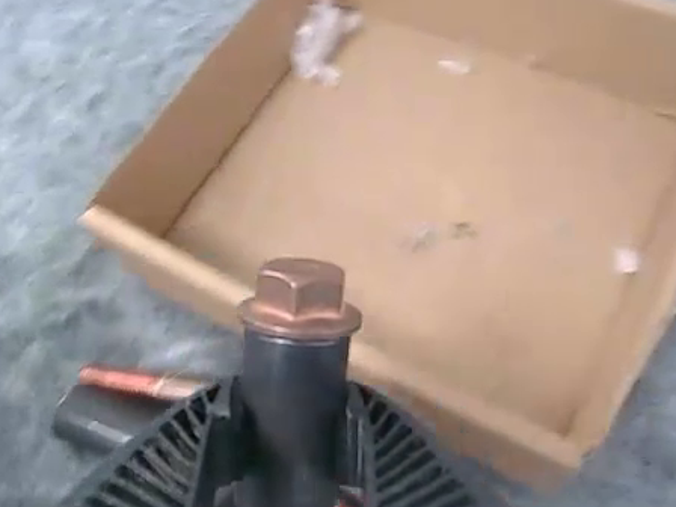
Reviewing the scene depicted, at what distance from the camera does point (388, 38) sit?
0.27m

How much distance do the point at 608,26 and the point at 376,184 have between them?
0.308ft

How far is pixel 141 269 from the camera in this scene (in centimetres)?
21.1

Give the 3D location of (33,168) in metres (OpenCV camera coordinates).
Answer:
(-0.119, -0.033, 0.266)

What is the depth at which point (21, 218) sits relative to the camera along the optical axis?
254 millimetres

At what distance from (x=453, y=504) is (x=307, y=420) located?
30 millimetres

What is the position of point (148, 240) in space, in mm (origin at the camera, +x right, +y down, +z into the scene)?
(-54, -4, 193)

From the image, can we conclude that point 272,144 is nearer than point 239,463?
No

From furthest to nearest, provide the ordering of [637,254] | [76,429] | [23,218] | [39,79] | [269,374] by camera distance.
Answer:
1. [39,79]
2. [23,218]
3. [637,254]
4. [76,429]
5. [269,374]

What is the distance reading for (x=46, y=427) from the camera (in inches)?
8.31

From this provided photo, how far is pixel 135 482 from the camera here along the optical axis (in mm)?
94

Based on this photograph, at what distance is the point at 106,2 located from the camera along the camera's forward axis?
12.46 inches

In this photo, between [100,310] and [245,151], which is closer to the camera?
[100,310]

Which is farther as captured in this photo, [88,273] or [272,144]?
[272,144]

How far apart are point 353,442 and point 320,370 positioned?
0.01 metres

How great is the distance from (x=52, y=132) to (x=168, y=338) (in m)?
0.11

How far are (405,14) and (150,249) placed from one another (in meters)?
0.15

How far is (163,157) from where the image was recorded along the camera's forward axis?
0.23 m

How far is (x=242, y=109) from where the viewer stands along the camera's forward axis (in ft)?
0.84

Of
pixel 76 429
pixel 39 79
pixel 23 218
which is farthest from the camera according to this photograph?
pixel 39 79

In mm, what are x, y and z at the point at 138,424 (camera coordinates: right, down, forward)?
(-59, 50, 199)

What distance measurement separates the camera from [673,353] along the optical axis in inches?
8.23

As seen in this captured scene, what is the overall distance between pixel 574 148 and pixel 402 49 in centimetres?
7.8
